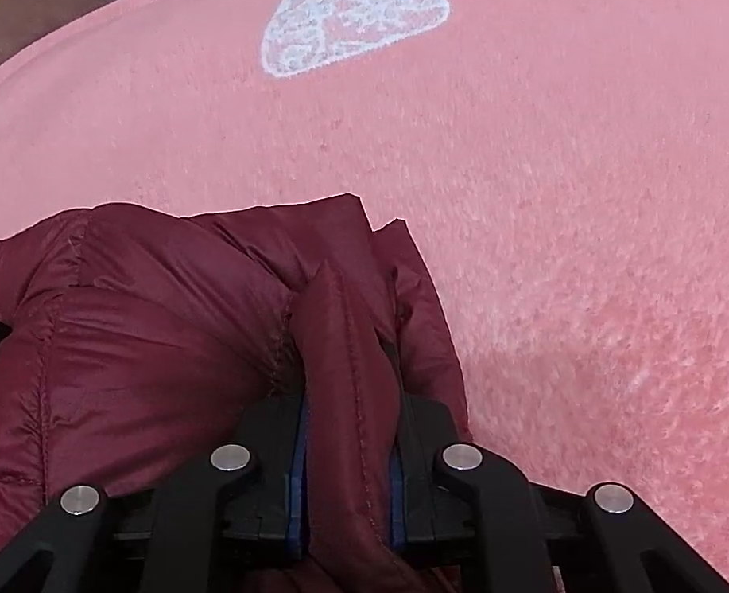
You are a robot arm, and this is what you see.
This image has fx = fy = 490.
| est. distance the pink blanket near [665, 186] to the jacket near [126, 312] (millimeters) | 162 |
| Euclidean pixel [460, 554]–pixel [711, 548] (millimeters) | 67 |
| z offset the pink blanket near [665, 186] from pixel [711, 548] (millimeters) | 54 |
| estimated depth of the jacket near [126, 312] (millimeters) | 111 |
